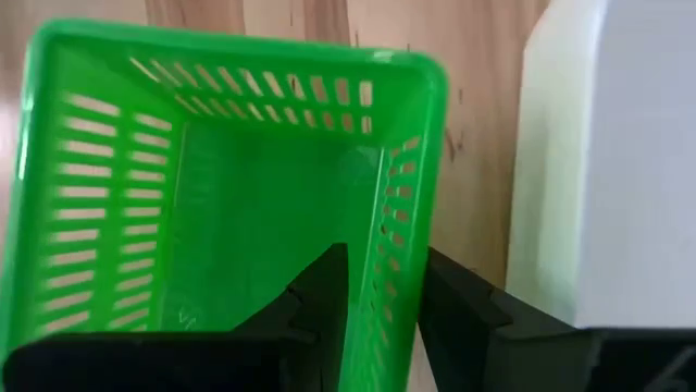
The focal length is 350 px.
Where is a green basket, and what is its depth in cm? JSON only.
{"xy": [218, 173], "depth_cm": 15.3}
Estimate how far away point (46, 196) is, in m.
0.103
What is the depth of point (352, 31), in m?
0.150
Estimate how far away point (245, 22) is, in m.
0.154
